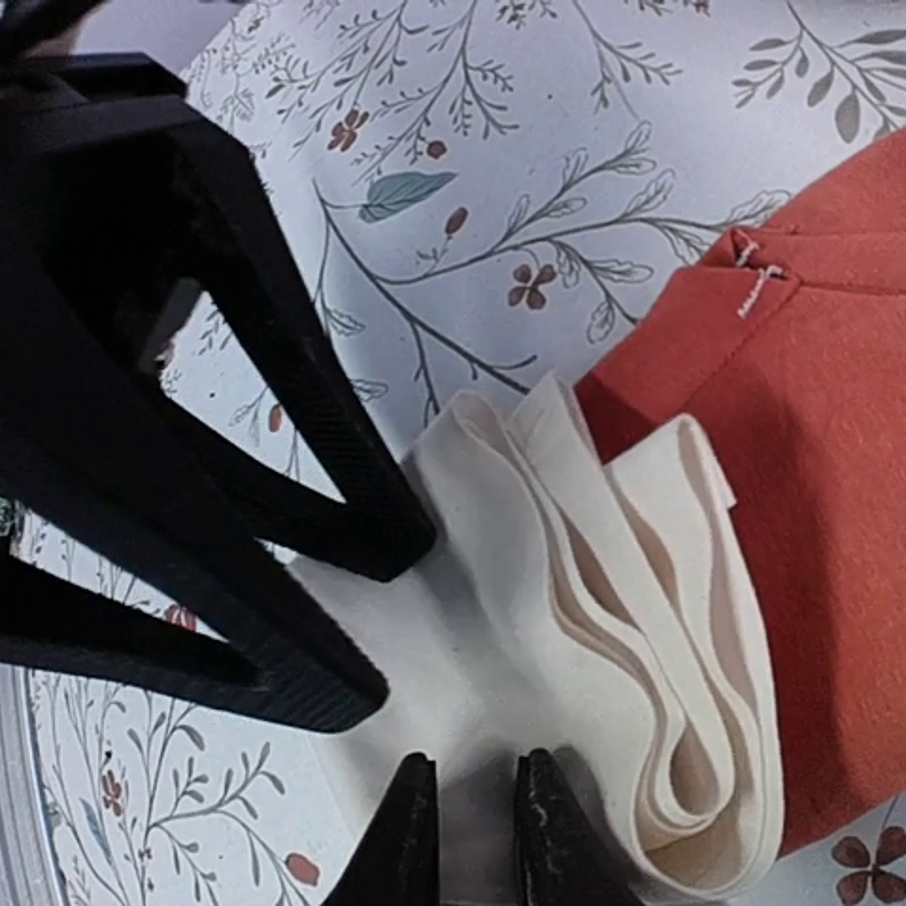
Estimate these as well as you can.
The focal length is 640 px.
Input: In the end effector's frame, what displacement reaches the red fabric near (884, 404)?
Output: right 57 mm; up 60 mm; forward 10 mm
